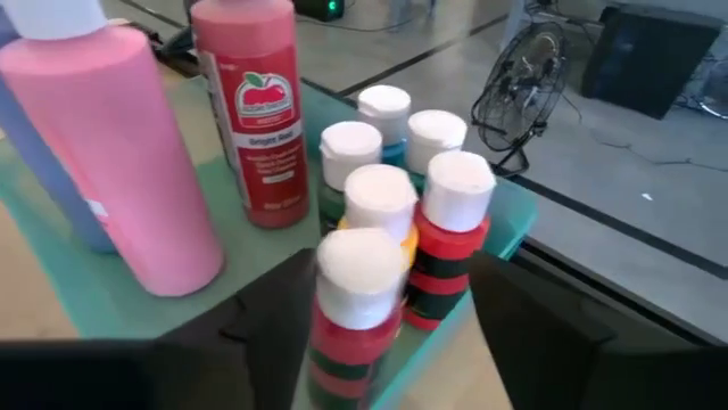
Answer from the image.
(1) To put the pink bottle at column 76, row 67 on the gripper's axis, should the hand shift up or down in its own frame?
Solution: You'd move up.
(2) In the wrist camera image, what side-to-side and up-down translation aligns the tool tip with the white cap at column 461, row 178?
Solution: 1.1 in right and 0.6 in up, roughly.
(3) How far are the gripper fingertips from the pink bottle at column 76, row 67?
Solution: Approximately 5.0 in.
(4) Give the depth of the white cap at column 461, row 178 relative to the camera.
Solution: 5.5 in, roughly.
